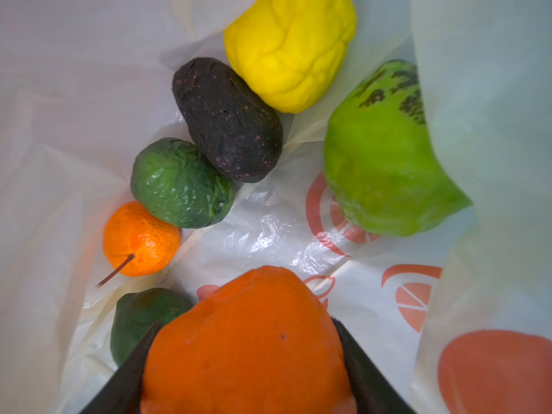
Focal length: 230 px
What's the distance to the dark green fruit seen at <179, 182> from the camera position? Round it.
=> 14 cm
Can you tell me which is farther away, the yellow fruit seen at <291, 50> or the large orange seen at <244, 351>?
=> the yellow fruit
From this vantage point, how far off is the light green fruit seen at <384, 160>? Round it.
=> 10 cm
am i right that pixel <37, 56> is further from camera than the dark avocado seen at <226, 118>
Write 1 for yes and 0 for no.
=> 1
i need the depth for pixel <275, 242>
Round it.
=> 19 cm
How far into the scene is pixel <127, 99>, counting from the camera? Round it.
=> 21 cm
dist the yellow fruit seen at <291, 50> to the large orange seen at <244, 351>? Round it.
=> 12 cm
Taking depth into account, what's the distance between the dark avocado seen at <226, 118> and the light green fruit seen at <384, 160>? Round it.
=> 8 cm
